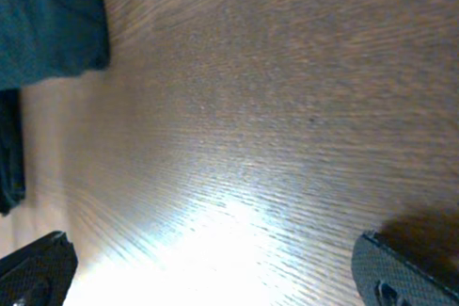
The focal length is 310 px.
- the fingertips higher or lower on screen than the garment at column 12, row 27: lower
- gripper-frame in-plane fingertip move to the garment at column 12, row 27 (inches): left: 6.6, up: 1.9
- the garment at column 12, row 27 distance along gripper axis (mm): 191
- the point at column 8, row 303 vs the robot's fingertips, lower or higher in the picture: lower
